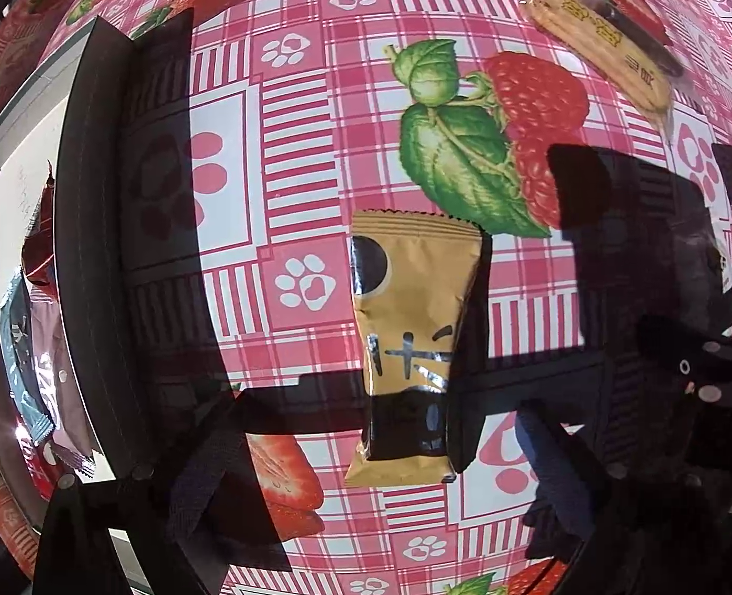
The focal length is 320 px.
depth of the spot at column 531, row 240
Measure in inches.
4.2 inches

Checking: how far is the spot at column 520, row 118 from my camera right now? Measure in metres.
0.102 metres

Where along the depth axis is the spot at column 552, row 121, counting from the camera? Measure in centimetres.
10.0 centimetres

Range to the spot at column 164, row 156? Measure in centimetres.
11.0 centimetres

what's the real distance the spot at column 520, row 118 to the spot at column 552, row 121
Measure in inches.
0.6 inches

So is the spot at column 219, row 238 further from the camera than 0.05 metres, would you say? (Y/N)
Y

